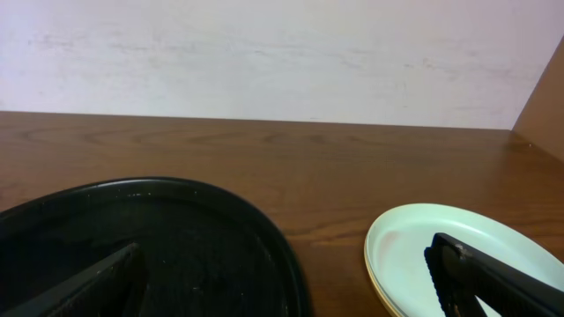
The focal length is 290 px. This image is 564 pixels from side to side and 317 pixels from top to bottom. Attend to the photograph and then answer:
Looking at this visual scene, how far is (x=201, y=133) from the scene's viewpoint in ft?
1.794

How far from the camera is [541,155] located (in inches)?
22.15

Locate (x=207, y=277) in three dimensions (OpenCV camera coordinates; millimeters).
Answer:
(-69, 116, 275)

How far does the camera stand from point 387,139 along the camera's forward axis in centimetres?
57.9

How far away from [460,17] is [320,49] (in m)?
0.271

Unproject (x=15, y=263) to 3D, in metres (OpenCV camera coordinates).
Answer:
(-0.255, 0.103, 0.274)

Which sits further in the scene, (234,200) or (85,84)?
(85,84)

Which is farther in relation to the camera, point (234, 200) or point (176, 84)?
point (176, 84)

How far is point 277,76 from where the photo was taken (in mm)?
572

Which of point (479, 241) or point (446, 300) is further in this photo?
point (479, 241)

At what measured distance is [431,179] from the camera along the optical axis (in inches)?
18.10

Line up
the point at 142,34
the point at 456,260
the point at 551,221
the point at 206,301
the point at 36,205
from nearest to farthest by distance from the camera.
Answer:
the point at 456,260, the point at 206,301, the point at 36,205, the point at 551,221, the point at 142,34

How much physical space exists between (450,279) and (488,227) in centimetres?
31.4

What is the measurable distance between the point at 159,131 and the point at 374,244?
43.0cm

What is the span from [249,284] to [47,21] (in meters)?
0.571

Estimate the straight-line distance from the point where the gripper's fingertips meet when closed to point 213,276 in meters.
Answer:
0.209

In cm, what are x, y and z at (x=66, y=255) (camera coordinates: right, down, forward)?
(-21.5, 10.0, 28.6)

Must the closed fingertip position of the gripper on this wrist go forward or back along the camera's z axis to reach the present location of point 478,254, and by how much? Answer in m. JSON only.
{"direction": "back", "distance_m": 0.020}

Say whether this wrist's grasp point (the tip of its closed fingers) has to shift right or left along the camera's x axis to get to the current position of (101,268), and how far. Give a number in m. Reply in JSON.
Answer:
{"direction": "left", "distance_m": 0.047}

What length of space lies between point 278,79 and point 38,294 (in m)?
0.477

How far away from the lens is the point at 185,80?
56.3 centimetres

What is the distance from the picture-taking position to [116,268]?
0.079 meters

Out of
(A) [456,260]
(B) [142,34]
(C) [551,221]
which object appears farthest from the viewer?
(B) [142,34]

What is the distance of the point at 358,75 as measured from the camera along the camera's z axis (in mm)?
582

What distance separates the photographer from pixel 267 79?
57.5 centimetres

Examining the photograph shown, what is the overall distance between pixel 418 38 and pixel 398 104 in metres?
0.135

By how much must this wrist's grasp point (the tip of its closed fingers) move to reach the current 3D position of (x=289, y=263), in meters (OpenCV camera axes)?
(0.010, 0.069, 0.184)
